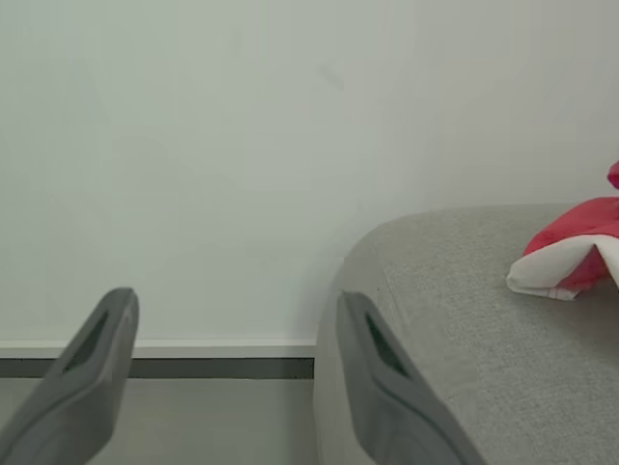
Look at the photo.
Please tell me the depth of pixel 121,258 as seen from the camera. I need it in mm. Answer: Pixel 121,258 sits about 644 millimetres away.
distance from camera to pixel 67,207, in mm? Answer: Close to 605 millimetres.
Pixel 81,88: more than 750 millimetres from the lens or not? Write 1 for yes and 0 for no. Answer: 0
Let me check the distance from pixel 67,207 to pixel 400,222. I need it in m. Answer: They're about 0.403 metres apart.
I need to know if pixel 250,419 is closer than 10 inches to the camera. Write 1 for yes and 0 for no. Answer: 0
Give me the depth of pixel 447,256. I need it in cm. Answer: It's 41.3 centimetres away.
